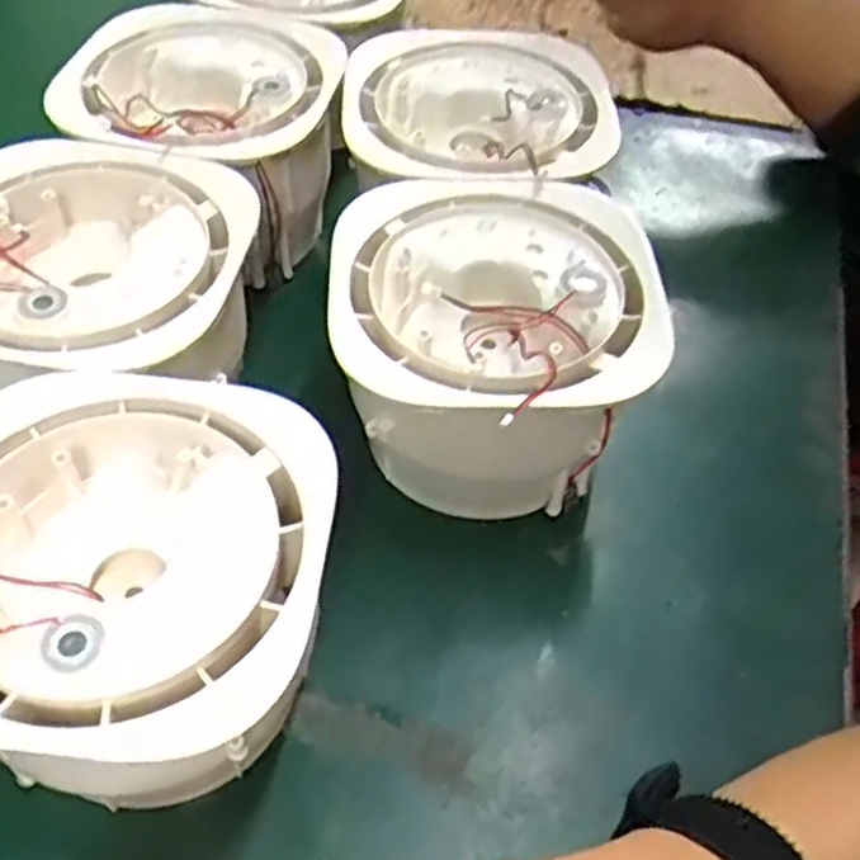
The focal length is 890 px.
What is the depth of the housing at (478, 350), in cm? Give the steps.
Edges: (330, 346), (674, 346)
Physical span ~ 15.7 cm
Span in the image = 674 - 330 = 344 px
Distance from the camera = focal length * physical span / span in the image = 890 * 15.7 / 344 = 40.6 cm
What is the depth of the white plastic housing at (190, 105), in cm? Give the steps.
Edges: (81, 45), (318, 240)
Physical span ~ 17.4 cm
Span in the image = sqrt((318 - 81)**2 + (240 - 45)**2) = 307 px
Distance from the camera = focal length * physical span / span in the image = 890 * 17.4 / 307 = 50.4 cm
